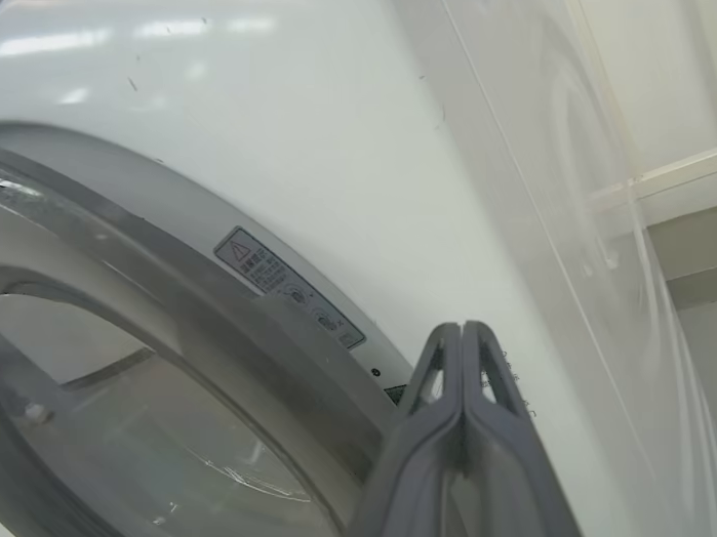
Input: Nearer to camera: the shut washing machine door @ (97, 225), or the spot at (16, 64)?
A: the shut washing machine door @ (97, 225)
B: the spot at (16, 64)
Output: A
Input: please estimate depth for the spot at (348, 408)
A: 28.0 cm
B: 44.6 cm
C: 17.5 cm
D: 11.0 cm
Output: C
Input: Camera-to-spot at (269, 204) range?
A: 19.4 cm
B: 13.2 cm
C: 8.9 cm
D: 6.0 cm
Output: A
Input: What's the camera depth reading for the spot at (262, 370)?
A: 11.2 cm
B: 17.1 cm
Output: B
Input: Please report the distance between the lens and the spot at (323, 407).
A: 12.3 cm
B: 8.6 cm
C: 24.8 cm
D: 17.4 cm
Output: D
